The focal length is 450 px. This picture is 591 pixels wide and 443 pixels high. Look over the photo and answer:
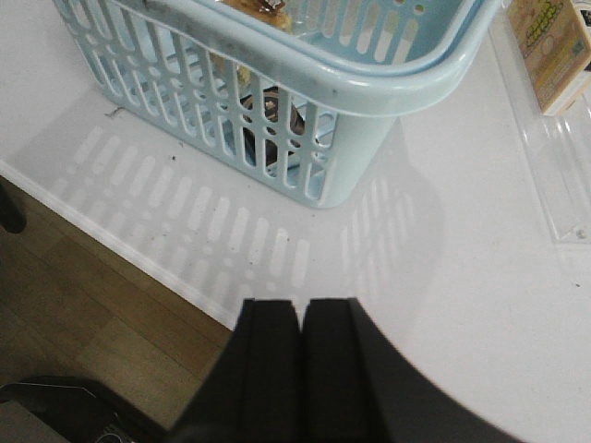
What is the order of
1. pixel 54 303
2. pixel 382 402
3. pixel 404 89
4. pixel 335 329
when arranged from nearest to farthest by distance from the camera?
pixel 382 402 → pixel 335 329 → pixel 404 89 → pixel 54 303

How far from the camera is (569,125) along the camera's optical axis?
462 mm

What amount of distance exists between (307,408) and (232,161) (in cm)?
32.1

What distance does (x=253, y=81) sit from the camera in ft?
0.875

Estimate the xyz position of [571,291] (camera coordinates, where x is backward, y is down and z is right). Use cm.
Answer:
(-37.5, 6.6, 22.8)

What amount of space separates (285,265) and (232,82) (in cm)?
15.1

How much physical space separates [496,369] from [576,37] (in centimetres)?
29.9

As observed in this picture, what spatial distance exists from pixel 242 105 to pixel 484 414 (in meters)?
0.276

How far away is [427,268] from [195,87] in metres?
0.230

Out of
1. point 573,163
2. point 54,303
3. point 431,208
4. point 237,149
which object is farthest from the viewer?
point 54,303

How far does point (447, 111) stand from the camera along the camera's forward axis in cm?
45.8

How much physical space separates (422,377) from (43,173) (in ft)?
1.273

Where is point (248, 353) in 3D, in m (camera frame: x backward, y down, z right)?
(-0.091, 0.028, -0.009)

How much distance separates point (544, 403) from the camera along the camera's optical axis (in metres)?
0.332

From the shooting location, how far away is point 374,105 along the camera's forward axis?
21.8 cm

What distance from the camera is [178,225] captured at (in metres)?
0.373

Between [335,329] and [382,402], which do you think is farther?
[335,329]

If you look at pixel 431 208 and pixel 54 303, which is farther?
pixel 54 303

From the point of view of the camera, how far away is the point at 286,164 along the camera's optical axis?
0.342 meters

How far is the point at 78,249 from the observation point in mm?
1197

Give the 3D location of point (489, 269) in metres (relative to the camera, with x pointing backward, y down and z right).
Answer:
(-0.378, 0.049, 0.163)

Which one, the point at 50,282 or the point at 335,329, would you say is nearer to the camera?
the point at 335,329

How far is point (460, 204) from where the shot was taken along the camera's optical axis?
406 millimetres
